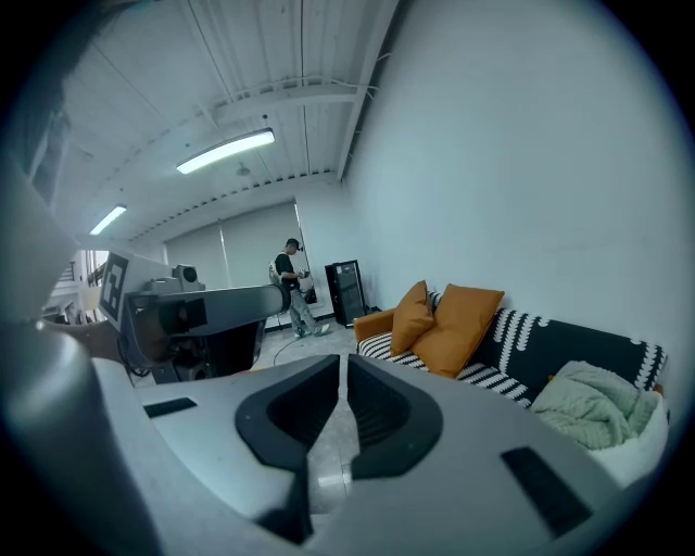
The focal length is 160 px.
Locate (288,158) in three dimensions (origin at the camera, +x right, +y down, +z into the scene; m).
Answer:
(-0.965, -1.919, 2.248)

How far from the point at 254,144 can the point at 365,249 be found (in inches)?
90.30

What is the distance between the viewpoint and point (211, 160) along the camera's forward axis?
1.311 metres

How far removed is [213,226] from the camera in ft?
9.798

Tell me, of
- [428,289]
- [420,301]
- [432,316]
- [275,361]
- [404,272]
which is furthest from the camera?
[275,361]

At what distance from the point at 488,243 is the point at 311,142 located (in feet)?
8.468

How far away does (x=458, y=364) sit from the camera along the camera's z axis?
0.652 meters

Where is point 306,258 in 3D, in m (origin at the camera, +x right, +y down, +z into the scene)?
(-0.817, -0.335, 3.208)

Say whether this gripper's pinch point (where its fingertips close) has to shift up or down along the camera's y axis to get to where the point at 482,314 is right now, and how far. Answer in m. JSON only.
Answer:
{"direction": "down", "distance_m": 0.134}

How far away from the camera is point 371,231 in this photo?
2.418 meters

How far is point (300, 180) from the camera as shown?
294.5 cm

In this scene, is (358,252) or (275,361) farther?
(358,252)

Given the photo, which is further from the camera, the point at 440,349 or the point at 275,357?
the point at 275,357

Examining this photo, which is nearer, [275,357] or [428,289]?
[428,289]

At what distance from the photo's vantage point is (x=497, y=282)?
0.683 metres

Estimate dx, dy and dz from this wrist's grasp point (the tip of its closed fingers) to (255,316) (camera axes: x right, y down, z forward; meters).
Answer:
(-0.063, -0.022, 0.007)

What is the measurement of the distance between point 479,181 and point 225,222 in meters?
4.177

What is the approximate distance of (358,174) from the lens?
7.517 ft

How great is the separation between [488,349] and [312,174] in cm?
363.3

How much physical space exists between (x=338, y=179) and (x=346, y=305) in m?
2.474

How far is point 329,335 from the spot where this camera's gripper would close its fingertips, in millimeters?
2593

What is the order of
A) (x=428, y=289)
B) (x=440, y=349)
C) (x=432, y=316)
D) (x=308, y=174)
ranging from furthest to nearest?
(x=308, y=174) > (x=428, y=289) > (x=432, y=316) > (x=440, y=349)

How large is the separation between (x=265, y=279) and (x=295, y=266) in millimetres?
725

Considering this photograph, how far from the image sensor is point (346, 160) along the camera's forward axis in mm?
2606

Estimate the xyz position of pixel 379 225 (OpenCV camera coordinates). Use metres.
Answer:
(0.418, -0.663, 2.077)

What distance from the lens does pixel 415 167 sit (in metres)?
1.093

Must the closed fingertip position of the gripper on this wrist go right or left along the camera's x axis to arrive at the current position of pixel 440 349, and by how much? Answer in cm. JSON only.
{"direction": "right", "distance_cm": 49.2}
